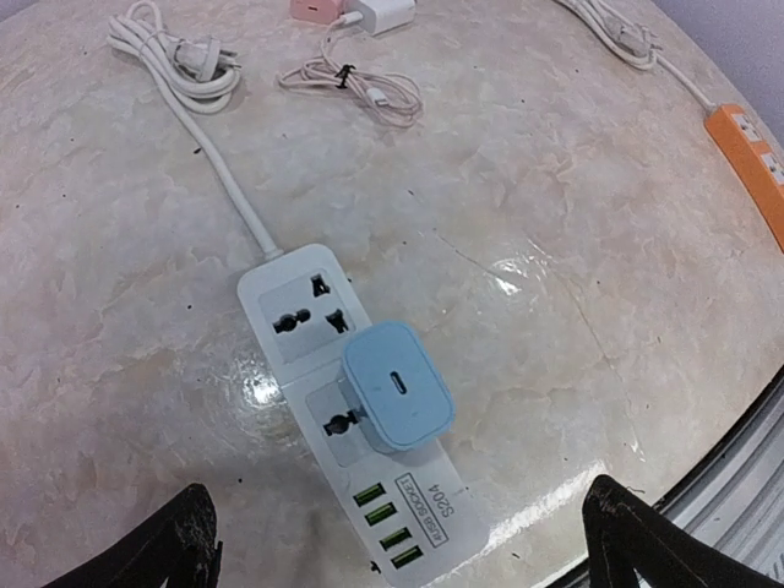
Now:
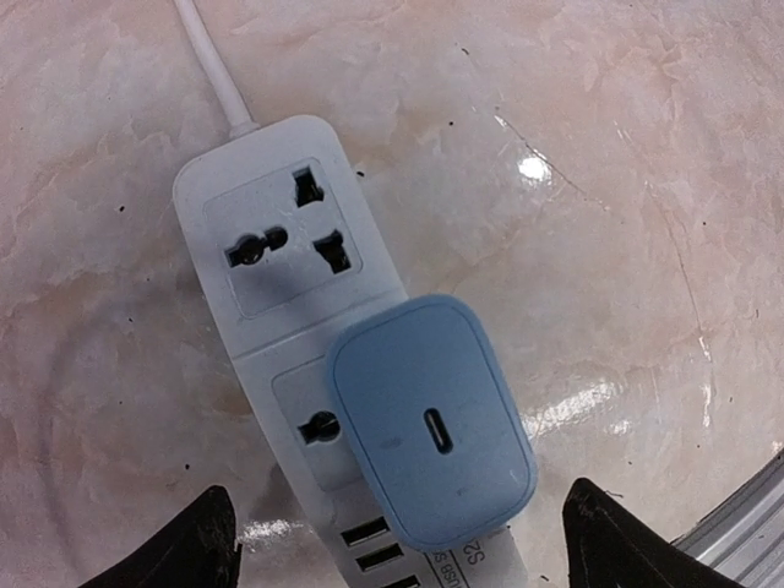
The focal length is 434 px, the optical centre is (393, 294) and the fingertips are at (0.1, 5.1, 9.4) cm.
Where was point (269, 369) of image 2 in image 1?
[303, 390]
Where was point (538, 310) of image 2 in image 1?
[474, 356]
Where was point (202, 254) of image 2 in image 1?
[259, 326]
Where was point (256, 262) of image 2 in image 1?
[292, 330]
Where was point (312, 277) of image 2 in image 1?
[326, 336]
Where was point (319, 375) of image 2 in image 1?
[334, 392]
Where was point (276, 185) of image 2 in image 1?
[301, 285]
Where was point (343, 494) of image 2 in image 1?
[354, 468]
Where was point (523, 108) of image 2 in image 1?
[452, 226]
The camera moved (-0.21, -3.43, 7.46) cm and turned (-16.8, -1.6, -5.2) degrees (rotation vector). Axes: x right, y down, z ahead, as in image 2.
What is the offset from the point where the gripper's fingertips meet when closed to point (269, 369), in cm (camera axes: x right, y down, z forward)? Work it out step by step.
Same point in image 1: (303, 390)
Lens distortion: small
With the camera's turn undone = (303, 390) rotated by (16.8, 1.6, 5.2) degrees = (315, 253)
Shift in y = 253 - 369 = -116 px
Pixels from centre = 253 - 294 = -41 px
Depth = (focal length × move down - pixels from centre × move ahead) / shift = (434 × (-3.43) - (-41) × 7.46) / (-116) = (-1488.62 - (-305.86)) / (-116) = -1182.76 / (-116) = 10.2 cm
Right of the camera = (x - centre x) × depth / focal length = (269 - 393) × 10.2 / 434 = -2.9 cm
Down from the camera = (y - centre y) × depth / focal length = (369 - 294) × 10.2 / 434 = 1.8 cm
Offset = (right, down, depth) - fingertips = (-2.9, 1.8, 10.2) - (0.1, 5.1, 9.4) = (-3.0, -3.3, 0.8) cm
Is that point where the fingertips would close? no
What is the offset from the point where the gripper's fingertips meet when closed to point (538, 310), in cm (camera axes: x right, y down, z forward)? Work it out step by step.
Same point in image 1: (474, 356)
Lens distortion: small
With the camera's turn undone = (474, 356) rotated by (16.8, 1.6, 5.2) degrees = (486, 236)
Shift in y = 236 - 310 = -74 px
Pixels from centre = 236 - 294 = -58 px
Depth = (focal length × move down - pixels from centre × move ahead) / shift = (434 × (-3.43) - (-58) × 7.46) / (-74) = (-1488.62 - (-432.68)) / (-74) = -1055.94 / (-74) = 14.3 cm
Right of the camera ≈ 5.0 cm
Down from the camera ≈ 0.5 cm
Offset = (right, down, depth) - fingertips = (5.0, 0.5, 14.3) - (0.1, 5.1, 9.4) = (4.9, -4.6, 4.9) cm
Is that point where the fingertips would close? no
